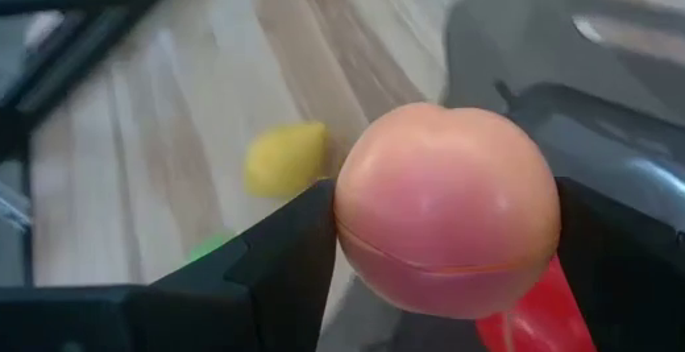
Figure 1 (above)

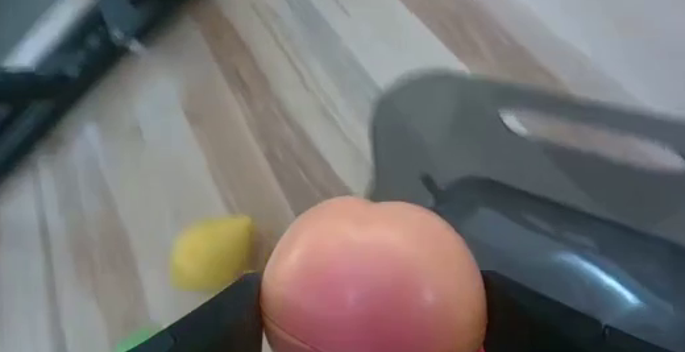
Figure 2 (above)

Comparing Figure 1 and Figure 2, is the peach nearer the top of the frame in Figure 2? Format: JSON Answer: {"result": "no"}
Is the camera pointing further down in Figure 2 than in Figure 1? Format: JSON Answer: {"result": "no"}
